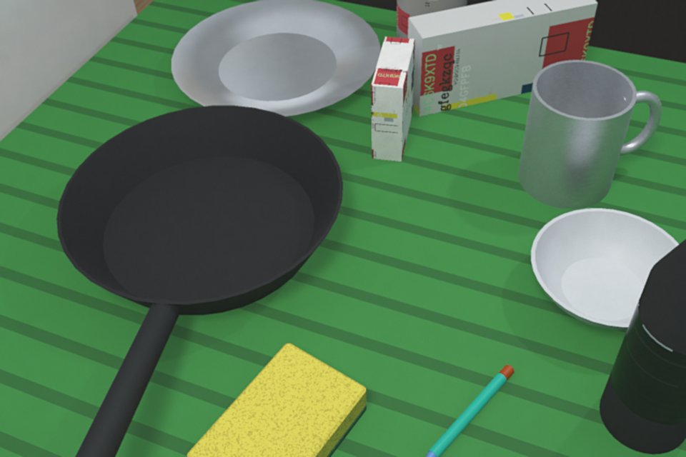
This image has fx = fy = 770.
Q1. Which object lies further away from the lens, the bowl at [598, 263] or point [555, 453]? Answer in a sentence.
A1. Out of the bowl at [598, 263] and point [555, 453], the one further from the camera is the bowl at [598, 263].

Q2. How far away does the box at [493, 49] sit from the point where this was shot? Answer in a sentence.
A2. The distance from the camera to the box at [493, 49] is 0.744 meters.

Q3. How much distance separates the camera from point [113, 350]? Answer in a sentence.
A3. Point [113, 350] has a depth from the camera of 0.593 meters.

Q4. What distance separates the plate at [276, 56] from the camera? Answer in a sentence.
A4. Relative to the camera, the plate at [276, 56] sits at a depth of 0.855 meters.

